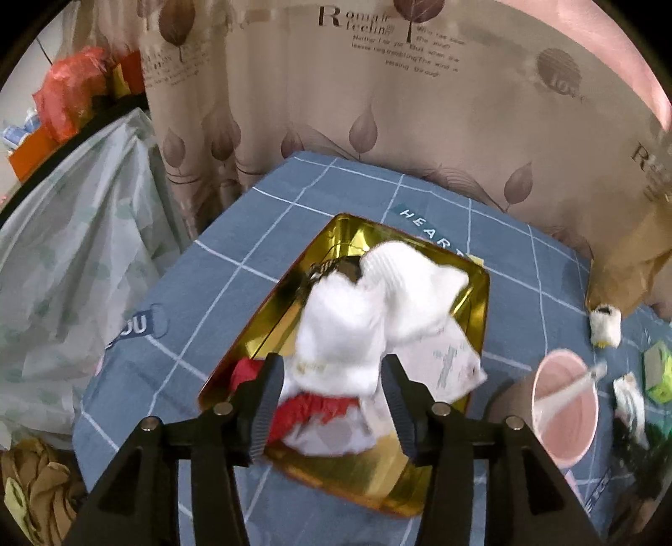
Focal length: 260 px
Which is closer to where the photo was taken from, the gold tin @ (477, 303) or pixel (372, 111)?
gold tin @ (477, 303)
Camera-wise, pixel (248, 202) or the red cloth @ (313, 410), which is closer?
red cloth @ (313, 410)
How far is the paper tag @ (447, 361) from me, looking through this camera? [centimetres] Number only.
17.2
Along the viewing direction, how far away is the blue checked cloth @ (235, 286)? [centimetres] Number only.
26.7
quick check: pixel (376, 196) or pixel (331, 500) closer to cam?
pixel (331, 500)
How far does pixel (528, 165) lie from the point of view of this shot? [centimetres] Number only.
29.2
